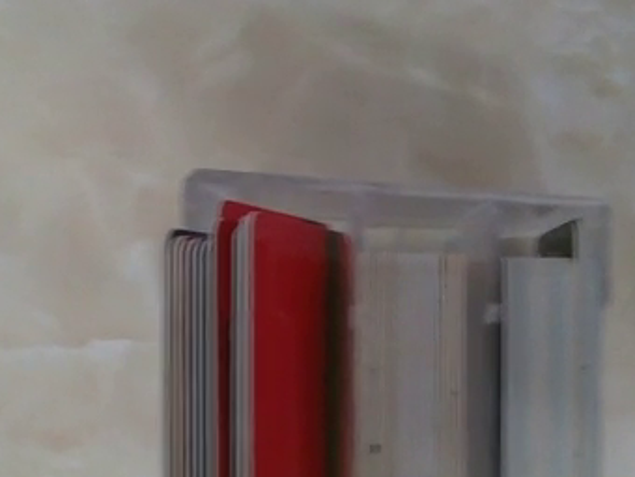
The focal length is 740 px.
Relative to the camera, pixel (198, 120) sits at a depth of 7.5 in.
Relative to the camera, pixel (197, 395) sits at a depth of 4.5 in.
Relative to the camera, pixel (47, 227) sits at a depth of 7.0 in.
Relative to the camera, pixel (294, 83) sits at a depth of 7.8 in.
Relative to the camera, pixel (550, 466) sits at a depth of 5.9 in.
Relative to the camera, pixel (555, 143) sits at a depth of 8.8 in.
